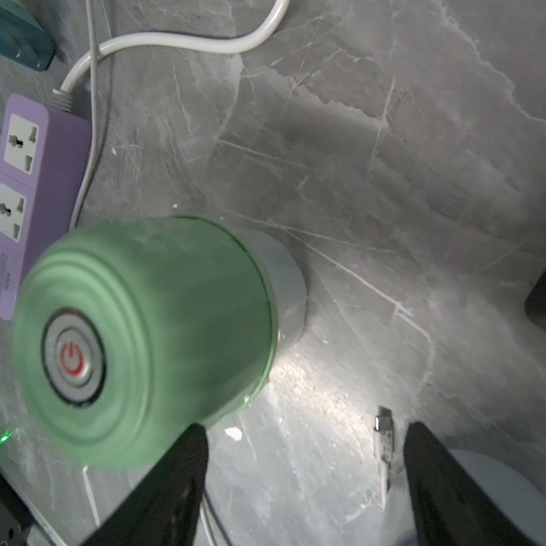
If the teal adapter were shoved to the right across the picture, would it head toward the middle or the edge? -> the middle
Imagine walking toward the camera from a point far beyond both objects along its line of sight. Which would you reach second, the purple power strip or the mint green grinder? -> the mint green grinder
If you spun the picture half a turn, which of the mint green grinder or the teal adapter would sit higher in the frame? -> the mint green grinder
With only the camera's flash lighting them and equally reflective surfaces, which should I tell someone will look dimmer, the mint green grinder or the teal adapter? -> the teal adapter
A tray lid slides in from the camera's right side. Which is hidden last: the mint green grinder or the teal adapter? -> the teal adapter
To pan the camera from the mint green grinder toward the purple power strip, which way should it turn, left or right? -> left
